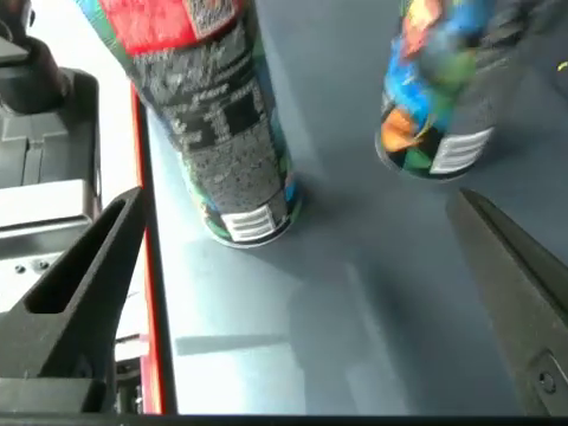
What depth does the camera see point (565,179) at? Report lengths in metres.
~0.239 m
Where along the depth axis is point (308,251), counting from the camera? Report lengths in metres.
~0.234 m
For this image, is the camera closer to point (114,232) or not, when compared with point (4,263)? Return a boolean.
true
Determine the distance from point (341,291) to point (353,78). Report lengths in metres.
~0.171 m
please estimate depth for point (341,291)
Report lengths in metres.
~0.221 m
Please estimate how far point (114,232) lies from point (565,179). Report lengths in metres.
~0.257 m
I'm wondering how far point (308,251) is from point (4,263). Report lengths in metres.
~0.381 m
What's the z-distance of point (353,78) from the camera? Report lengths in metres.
~0.303 m
